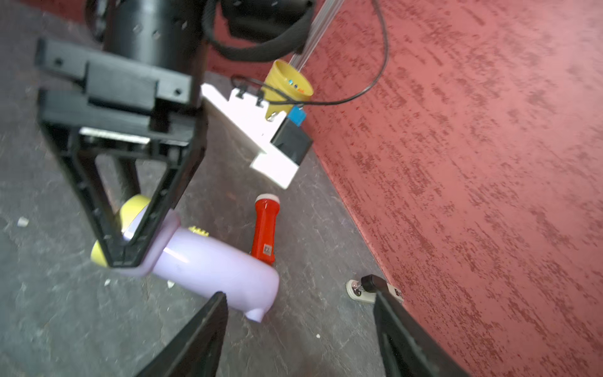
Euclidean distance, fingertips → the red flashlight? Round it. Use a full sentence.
From the end effector fingertips to the red flashlight it is 30 centimetres.

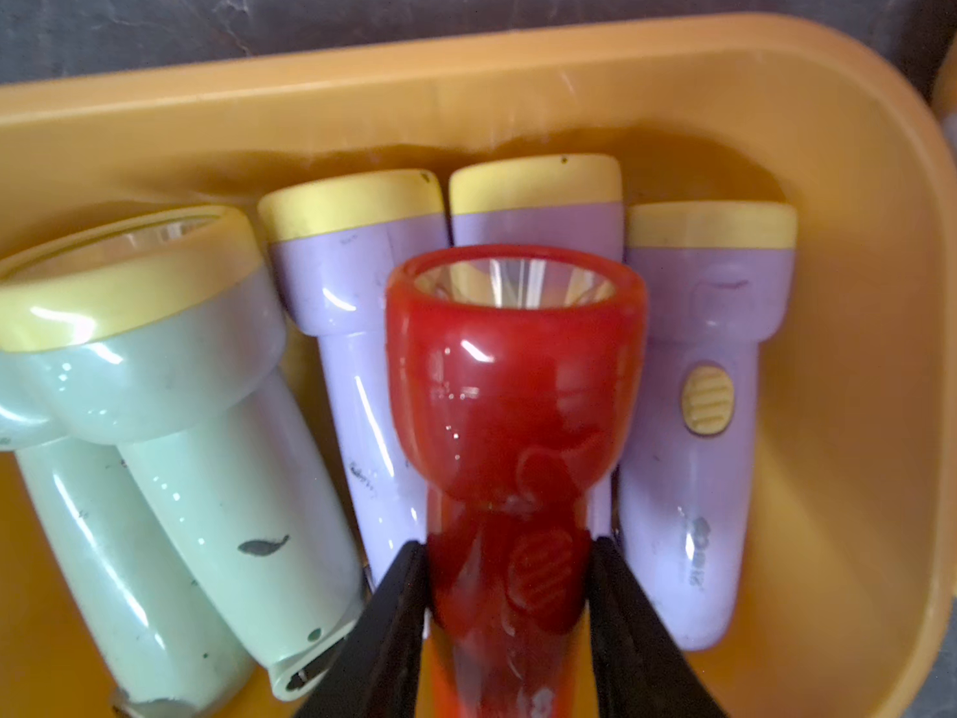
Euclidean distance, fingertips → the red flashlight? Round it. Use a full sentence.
From the end effector fingertips to the red flashlight it is 6 centimetres.

